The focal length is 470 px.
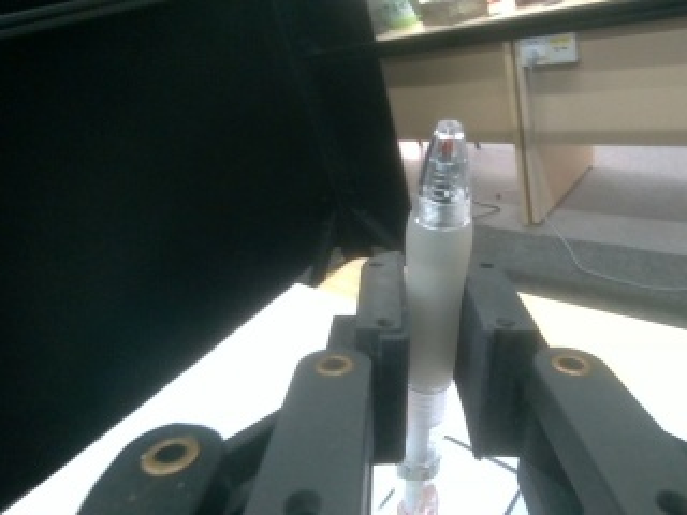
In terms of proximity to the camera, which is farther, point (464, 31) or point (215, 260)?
point (215, 260)

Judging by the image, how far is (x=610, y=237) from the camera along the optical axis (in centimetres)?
156.8

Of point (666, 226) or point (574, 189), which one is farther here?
point (574, 189)

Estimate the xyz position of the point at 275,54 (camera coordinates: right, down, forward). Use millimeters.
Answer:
(-187, -573, 1335)

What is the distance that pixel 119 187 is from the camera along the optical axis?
1125 millimetres

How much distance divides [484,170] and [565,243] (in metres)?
0.81

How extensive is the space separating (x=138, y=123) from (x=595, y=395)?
4.052ft

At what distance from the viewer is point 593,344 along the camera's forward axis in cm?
37.7

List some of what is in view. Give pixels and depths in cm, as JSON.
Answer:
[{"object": "frosted pen", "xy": [439, 290], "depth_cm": 8.5}]

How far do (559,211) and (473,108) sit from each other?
55.3cm

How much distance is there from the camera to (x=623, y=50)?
1.26 metres

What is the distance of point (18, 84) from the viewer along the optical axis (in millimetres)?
996

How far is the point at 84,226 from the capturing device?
109.3 cm

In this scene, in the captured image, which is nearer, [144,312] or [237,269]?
[144,312]

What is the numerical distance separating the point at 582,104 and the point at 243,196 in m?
1.08

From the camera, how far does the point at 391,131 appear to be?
1.35m

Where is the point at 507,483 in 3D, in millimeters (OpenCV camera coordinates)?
(103, 142, 283)

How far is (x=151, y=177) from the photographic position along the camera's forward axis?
1167 millimetres
